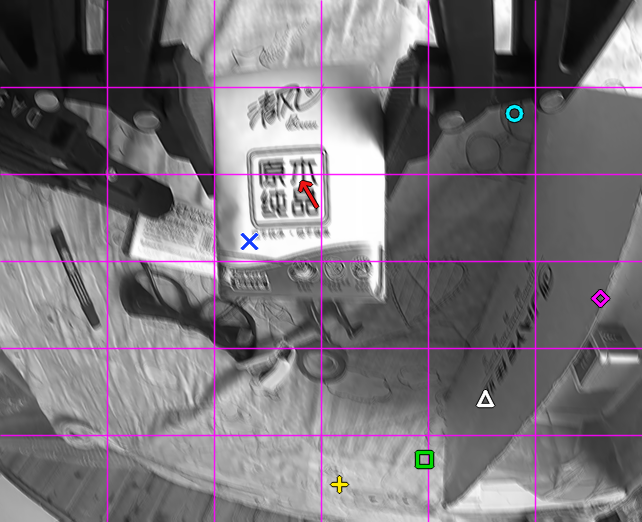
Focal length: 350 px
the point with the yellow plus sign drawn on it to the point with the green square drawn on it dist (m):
0.158
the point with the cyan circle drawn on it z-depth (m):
0.190
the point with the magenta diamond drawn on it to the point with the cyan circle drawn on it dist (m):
0.136
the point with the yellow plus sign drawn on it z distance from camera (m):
0.466
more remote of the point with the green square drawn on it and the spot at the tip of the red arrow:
point with the green square drawn on it
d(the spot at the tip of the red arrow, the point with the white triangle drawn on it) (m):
0.208
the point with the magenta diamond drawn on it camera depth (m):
0.111
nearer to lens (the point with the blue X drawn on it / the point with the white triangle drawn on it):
point with the blue X drawn on it
